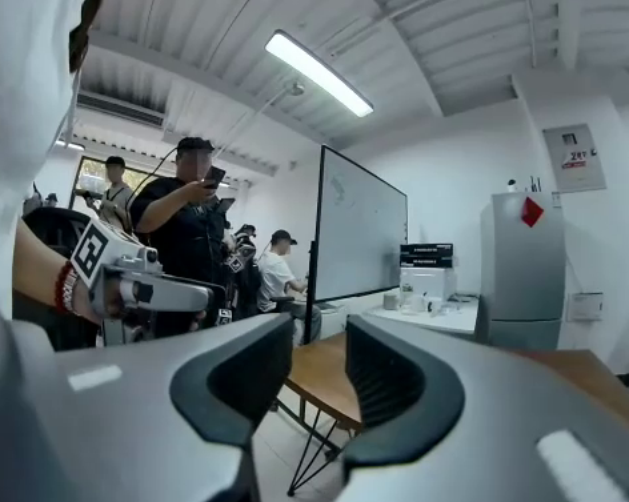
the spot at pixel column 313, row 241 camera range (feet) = 3.5
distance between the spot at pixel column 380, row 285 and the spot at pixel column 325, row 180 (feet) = 3.0
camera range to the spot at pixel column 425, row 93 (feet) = 5.0
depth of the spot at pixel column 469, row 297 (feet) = 4.5
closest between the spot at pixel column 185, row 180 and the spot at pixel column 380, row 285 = spot at pixel column 185, row 180
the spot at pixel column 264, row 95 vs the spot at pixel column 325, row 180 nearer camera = spot at pixel column 325, row 180
